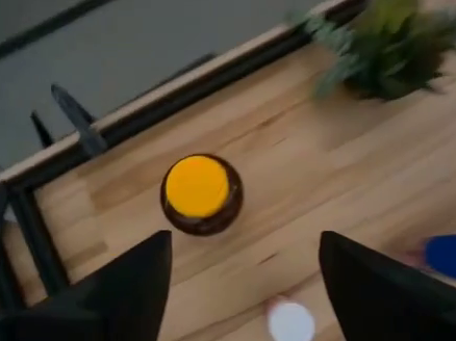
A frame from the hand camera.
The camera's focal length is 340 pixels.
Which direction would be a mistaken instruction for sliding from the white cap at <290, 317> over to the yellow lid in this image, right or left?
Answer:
Right
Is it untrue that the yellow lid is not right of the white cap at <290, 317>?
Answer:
No
